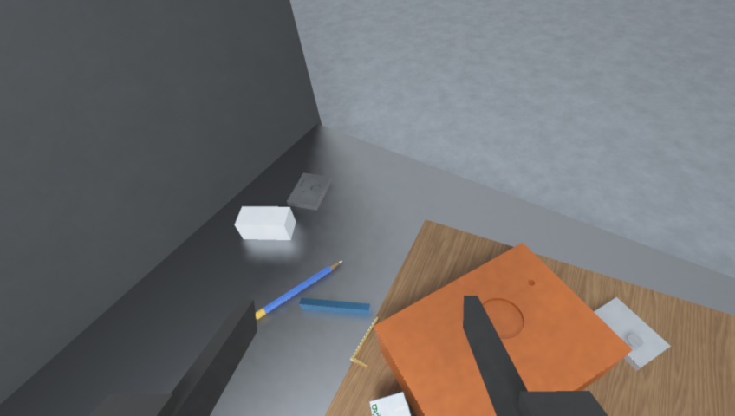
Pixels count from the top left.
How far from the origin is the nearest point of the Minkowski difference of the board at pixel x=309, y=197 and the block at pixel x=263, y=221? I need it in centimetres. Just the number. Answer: 3.2
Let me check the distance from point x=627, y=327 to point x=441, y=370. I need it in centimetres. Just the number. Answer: 25.2
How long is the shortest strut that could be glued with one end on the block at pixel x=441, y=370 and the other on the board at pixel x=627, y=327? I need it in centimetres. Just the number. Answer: 3.0
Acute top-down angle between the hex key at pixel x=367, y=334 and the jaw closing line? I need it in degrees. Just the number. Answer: 59
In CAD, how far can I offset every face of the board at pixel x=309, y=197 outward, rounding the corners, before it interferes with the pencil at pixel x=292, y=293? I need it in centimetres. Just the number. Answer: 12.1
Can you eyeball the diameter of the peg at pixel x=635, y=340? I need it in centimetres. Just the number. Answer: 1.6
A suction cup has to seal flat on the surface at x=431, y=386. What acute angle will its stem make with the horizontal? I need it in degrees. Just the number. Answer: 90
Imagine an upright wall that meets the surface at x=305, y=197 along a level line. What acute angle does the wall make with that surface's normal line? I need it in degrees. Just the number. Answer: 1
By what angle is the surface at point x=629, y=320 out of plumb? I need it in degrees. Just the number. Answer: 90
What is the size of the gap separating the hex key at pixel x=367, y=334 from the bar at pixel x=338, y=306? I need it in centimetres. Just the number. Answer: 1.0
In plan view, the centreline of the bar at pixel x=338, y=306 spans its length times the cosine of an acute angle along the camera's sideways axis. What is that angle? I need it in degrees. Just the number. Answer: 9
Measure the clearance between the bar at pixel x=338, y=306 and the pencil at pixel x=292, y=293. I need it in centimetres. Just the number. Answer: 1.6
